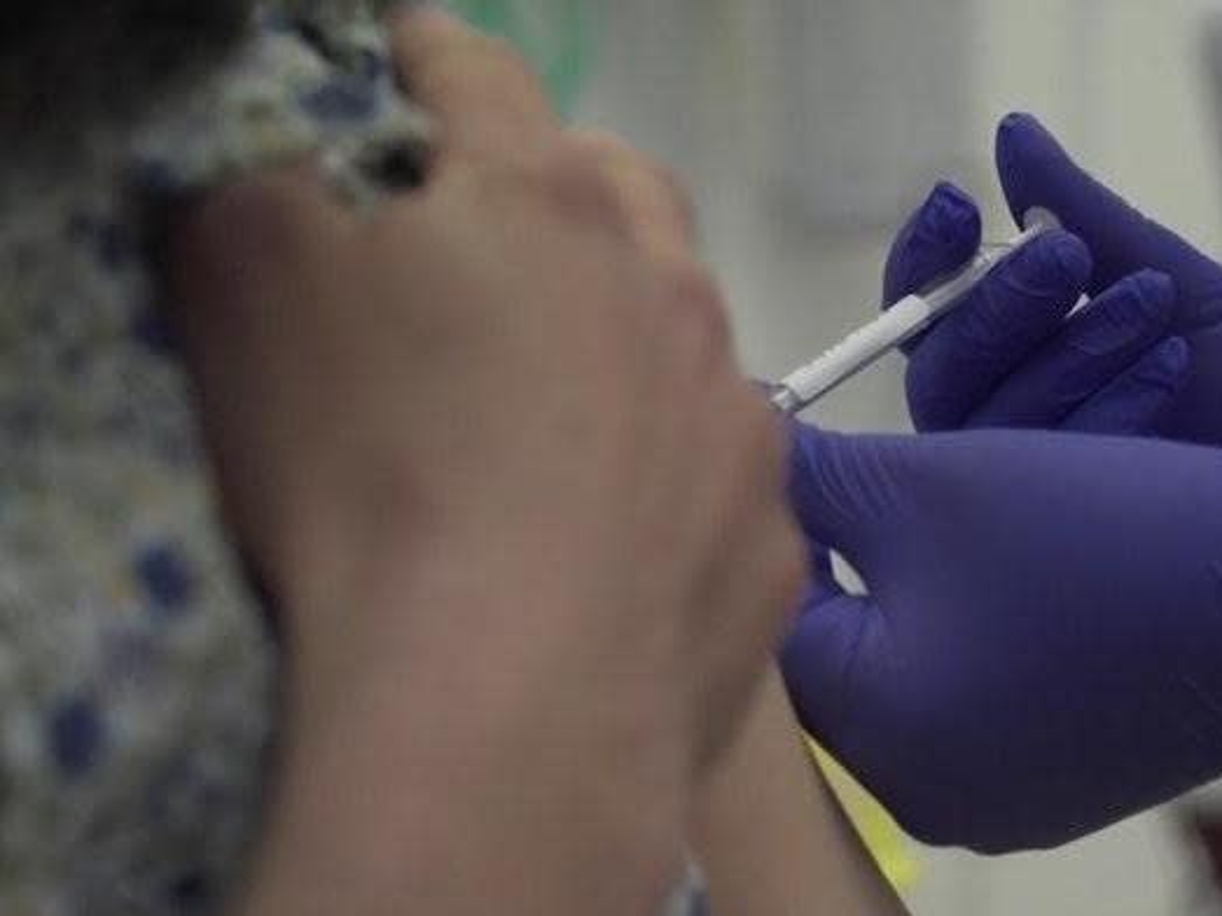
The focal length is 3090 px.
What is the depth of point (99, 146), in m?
0.451
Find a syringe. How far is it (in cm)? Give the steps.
Position in the image: (898, 323)
Opposite edges: (776, 407), (1054, 218)
Apparent span = sqrt((1054 - 776)^2 + (407 - 218)^2) = 336 px
Actual span ≈ 8.2 cm
Distance = focal length * actual span / apparent span = 3090 * 8.2 / 336 = 75.4 cm
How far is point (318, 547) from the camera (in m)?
0.465
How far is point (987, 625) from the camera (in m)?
0.712
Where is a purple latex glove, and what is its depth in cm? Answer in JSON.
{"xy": [1096, 620], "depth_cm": 70.7}
